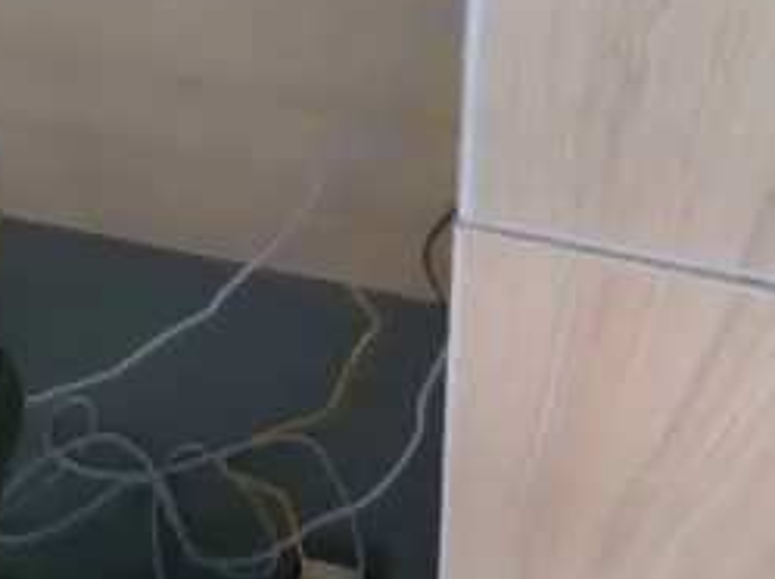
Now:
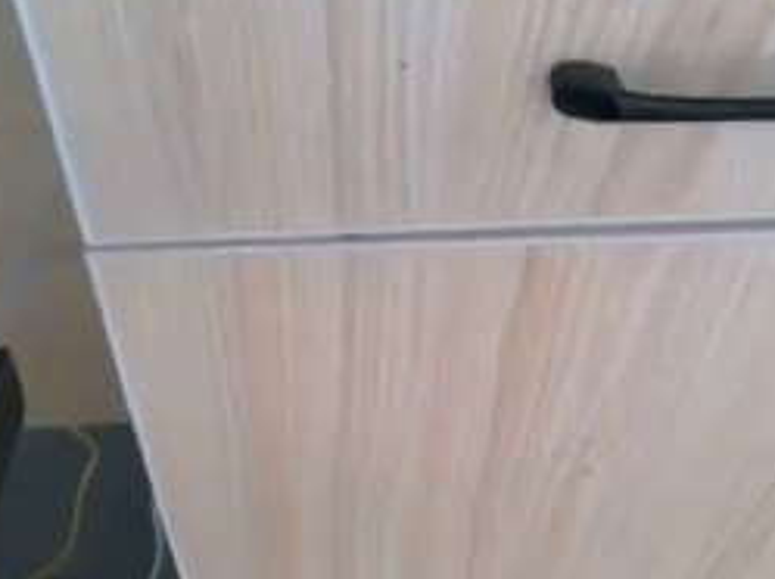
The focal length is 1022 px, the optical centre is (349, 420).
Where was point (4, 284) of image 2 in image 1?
[333, 140]
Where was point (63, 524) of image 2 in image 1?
[329, 383]
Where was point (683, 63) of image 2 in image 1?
out of view
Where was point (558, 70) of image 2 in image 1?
out of view
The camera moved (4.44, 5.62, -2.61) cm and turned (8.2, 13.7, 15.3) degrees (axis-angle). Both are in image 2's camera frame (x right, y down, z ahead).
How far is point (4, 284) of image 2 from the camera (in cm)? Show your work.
Match in image 1: (333, 140)
Lens distortion: small
Without the rotation = (333, 140) rotated by (-8.2, -13.7, -15.3) degrees = (33, 330)
Disparity in y = 330 − 284 = 46 px
Pixels from centre = 330 − 420 = -90 px
Depth = (focal length × move down − pixels from centre × move ahead) / disparity = (1022 × 5.62 − (-90) × (-2.61)) / 46 = (5743.64 − 234.9) / 46 = 5508.74 / 46 = 119.8 cm
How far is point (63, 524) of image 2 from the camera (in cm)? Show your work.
Match in image 1: (329, 383)
Lens distortion: small
Without the rotation = (329, 383) rotated by (-8.2, -13.7, -15.3) degrees = (91, 570)
Disparity in y = 570 − 524 = 46 px
Pixels from centre = 570 − 420 = 150 px
Depth = (focal length × move down − pixels from centre × move ahead) / disparity = (1022 × 5.62 − 150 × (-2.61)) / 46 = (5743.64 − (-391.5)) / 46 = 6135.14 / 46 = 133.4 cm
